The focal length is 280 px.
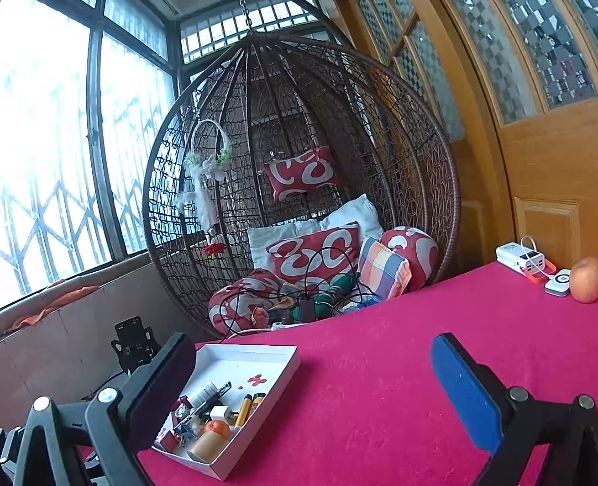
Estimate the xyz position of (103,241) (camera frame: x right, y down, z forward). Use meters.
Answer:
(-0.784, -0.012, 0.928)

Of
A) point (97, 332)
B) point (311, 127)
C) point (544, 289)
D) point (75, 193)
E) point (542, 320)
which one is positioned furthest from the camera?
point (311, 127)

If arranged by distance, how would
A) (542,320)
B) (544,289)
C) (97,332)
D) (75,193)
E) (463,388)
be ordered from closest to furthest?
(463,388) < (542,320) < (544,289) < (97,332) < (75,193)

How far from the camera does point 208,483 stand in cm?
26.1

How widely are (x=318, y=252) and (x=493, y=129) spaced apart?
78.0 cm

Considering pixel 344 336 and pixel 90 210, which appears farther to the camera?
pixel 90 210

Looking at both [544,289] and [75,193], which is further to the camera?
[75,193]

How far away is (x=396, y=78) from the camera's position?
705mm

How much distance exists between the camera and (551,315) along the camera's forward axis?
340 millimetres

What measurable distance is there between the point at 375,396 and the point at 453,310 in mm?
270

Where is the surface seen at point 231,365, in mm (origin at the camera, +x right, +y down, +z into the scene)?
(-155, 273, 576)

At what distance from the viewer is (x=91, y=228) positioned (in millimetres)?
919

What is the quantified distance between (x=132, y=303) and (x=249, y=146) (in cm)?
80.9

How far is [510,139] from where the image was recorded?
0.543 m

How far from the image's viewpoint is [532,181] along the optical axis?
502 millimetres

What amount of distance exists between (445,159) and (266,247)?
76.8 cm

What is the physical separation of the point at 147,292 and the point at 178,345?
0.963m

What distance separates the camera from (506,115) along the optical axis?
0.529 m

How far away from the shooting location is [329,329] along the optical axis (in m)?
0.635

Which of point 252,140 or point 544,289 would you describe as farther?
point 252,140

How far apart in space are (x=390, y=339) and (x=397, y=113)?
782mm

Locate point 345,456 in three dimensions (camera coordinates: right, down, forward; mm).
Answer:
(55, 266, 273)

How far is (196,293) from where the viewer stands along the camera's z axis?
896 mm
